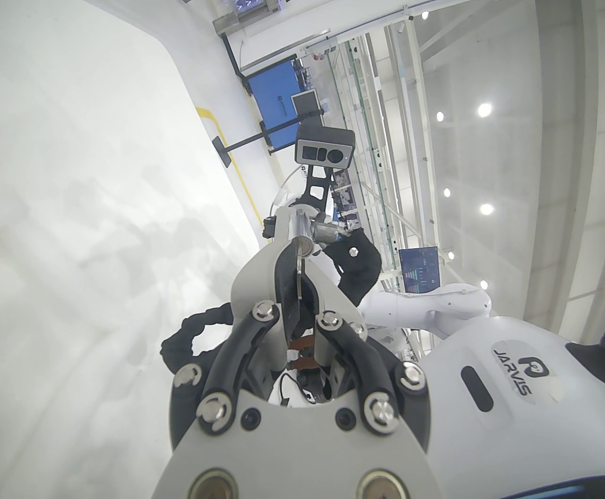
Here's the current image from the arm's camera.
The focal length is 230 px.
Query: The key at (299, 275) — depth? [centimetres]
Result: Maybe 13 cm.
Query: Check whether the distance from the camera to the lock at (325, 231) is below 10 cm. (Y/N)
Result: N
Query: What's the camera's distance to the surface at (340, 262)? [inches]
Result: The depth is 8 in.
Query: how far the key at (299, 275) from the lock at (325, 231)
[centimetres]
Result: Roughly 10 cm in a straight line.
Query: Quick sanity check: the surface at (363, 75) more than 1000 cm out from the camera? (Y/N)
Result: N
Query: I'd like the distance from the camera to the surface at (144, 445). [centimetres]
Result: The depth is 22 cm.
